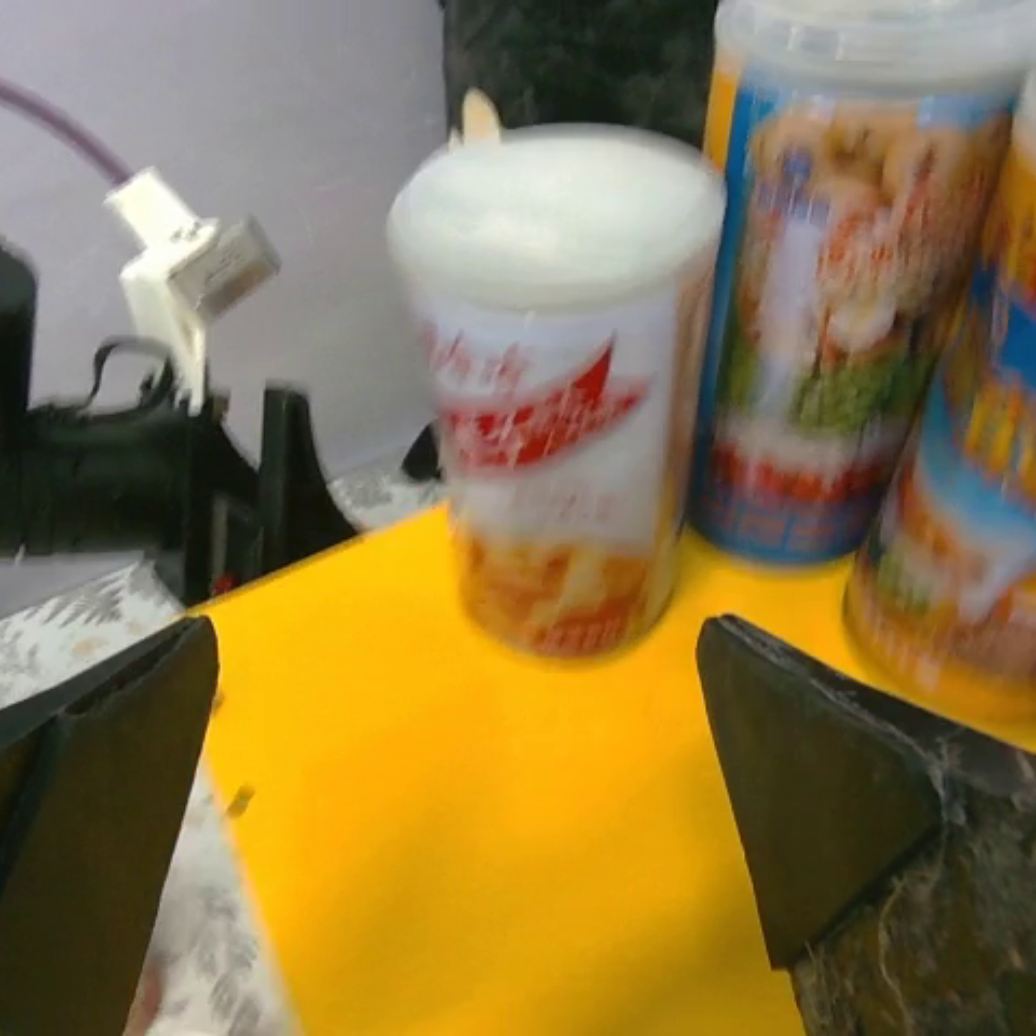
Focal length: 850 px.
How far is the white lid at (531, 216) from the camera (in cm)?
16.4
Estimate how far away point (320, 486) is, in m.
0.323
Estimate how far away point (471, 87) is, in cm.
46.2
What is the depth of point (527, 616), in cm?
21.5
